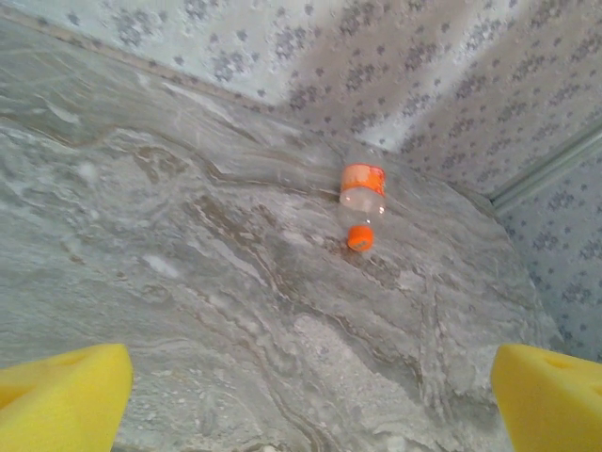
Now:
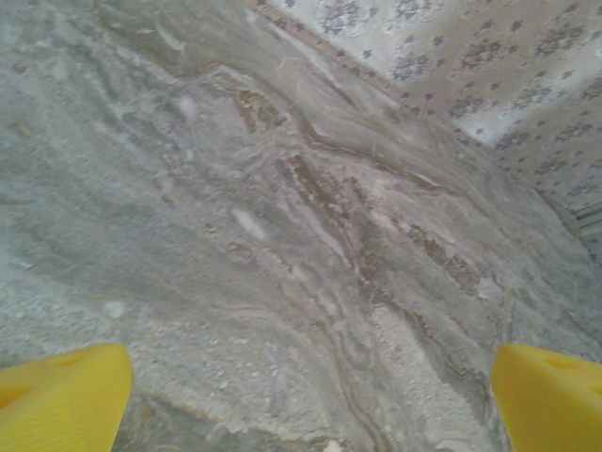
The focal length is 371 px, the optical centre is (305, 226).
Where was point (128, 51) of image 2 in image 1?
[21, 132]
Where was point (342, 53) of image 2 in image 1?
[239, 95]
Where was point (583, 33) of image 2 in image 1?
[437, 47]
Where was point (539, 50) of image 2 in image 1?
[407, 66]
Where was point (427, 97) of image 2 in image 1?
[326, 120]
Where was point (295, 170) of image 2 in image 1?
[202, 209]
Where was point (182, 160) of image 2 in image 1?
[88, 220]
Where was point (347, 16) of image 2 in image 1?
[234, 64]
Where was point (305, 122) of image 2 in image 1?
[207, 165]
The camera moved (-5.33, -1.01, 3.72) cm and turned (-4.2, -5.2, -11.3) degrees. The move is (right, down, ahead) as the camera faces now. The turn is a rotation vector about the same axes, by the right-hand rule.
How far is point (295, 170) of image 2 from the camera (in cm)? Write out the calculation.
In image 1: (202, 209)
Lens distortion: small
Without the rotation = (202, 209) rotated by (4.2, 5.2, 11.3) degrees = (244, 166)
Disparity in x = 244 - 295 = -51 px
Pixels from centre = 244 - 305 = -61 px
Depth = (focal length * move right - pixels from centre * move ahead) / disparity = (371 * (-5.33) - (-61) * 3.72) / (-51) = (-1977.43 - (-226.92)) / (-51) = -1750.51 / (-51) = 34.3 cm
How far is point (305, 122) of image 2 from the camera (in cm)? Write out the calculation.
In image 1: (207, 165)
Lens distortion: small
Without the rotation = (207, 165) rotated by (4.2, 5.2, 11.3) degrees = (257, 123)
Disparity in x = 257 - 305 = -48 px
Pixels from centre = 257 - 305 = -48 px
Depth = (focal length * move right - pixels from centre * move ahead) / disparity = (371 * (-5.33) - (-48) * 3.72) / (-48) = (-1977.43 - (-178.56)) / (-48) = -1798.87 / (-48) = 37.5 cm
